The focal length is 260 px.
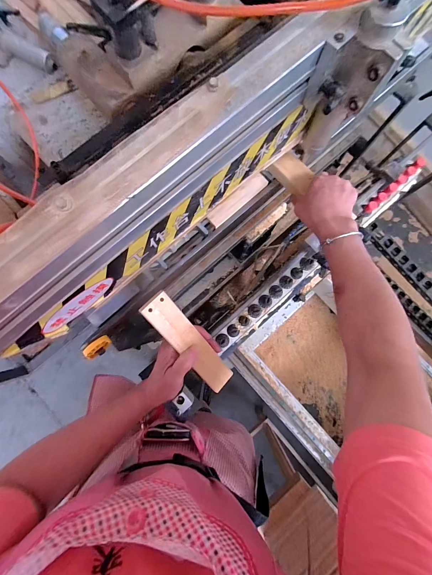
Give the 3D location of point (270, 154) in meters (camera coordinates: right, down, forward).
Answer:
(0.081, -0.197, 0.380)

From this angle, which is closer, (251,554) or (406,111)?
(251,554)

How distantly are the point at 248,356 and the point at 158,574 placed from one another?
2.948 feet

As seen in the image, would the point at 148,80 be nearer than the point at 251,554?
No

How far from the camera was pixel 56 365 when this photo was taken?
4.159 feet

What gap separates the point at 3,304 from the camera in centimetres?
21.6

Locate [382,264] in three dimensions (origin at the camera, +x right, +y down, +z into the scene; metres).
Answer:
(0.880, -0.120, 1.364)

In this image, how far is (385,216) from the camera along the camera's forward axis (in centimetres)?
139.5

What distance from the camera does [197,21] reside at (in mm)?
438

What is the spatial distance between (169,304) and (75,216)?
174 mm

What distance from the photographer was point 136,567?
19.7 cm

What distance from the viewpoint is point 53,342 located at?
123.9cm

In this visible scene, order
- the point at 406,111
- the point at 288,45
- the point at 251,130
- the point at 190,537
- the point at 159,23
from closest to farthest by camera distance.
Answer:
the point at 190,537
the point at 288,45
the point at 251,130
the point at 159,23
the point at 406,111

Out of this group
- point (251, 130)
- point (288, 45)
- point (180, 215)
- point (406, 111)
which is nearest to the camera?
point (288, 45)

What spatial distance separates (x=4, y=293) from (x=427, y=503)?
1.182ft

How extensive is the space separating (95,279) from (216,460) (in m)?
0.401

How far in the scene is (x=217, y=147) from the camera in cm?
26.6

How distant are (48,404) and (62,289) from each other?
1.332 metres

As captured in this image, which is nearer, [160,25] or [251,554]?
[251,554]

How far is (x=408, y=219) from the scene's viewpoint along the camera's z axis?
1.346 meters

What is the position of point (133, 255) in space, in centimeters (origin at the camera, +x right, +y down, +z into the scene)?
(-10.5, -4.0, 32.5)

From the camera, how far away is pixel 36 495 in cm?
31.4

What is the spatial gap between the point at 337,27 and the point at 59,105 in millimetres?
638
